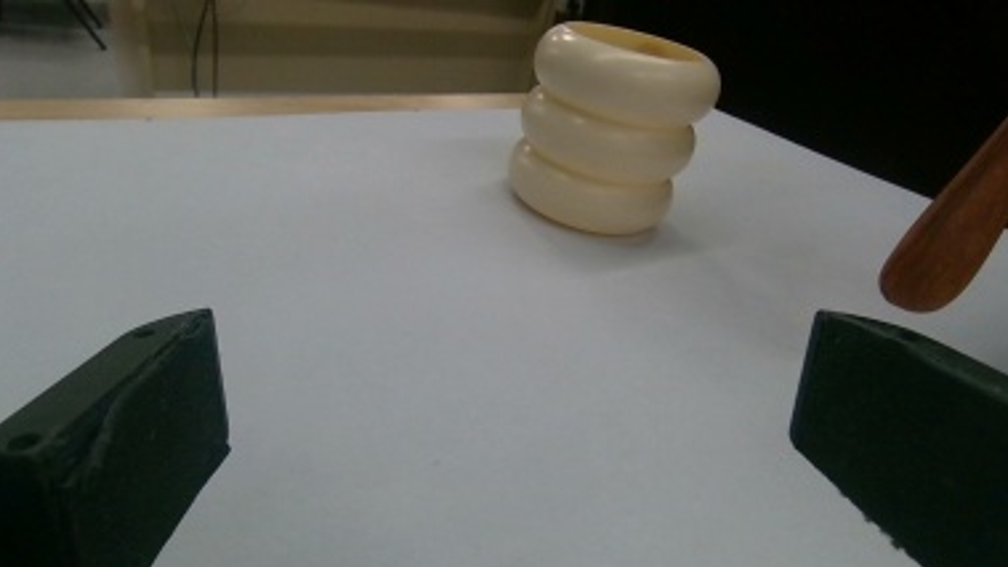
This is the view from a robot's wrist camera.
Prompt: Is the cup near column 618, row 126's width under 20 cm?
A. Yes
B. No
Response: A

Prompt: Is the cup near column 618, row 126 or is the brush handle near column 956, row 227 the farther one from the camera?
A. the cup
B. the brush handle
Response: A

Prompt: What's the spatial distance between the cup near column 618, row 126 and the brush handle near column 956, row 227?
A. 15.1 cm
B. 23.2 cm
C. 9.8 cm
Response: A

